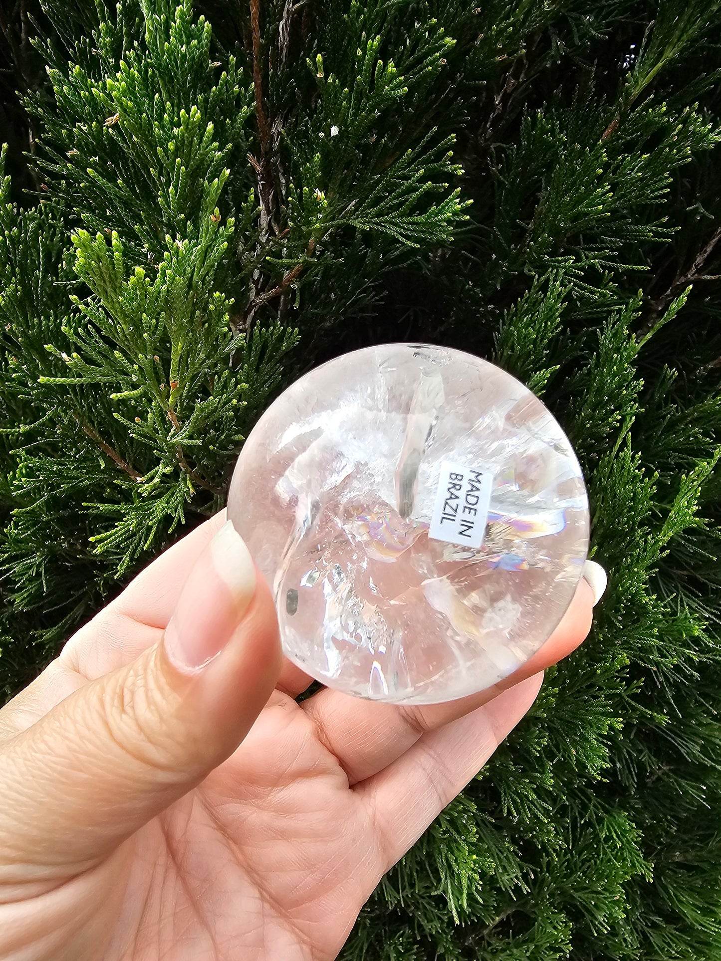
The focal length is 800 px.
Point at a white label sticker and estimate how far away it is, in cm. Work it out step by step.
Position in the image: (460, 504)
Edges: (456, 543), (465, 467)
Span in pixels = √((465 - 456)² + (543 - 467)²) = 77 px
Real span ≈ 1.1 cm
Distance = focal length × real span / span in pixels = 800 × 1.1 / 77 = 11.4 cm
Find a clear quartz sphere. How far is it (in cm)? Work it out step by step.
Position in the image: (412, 523)
Edges: (335, 361), (490, 684)
Span in pixels = √((490 - 335)² + (684 - 361)²) = 358 px
Real span ≈ 5.5 cm
Distance = focal length × real span / span in pixels = 800 × 5.5 / 358 = 12.3 cm
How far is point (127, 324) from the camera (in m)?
0.132
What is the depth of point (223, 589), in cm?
10.6
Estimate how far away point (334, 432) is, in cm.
12.5
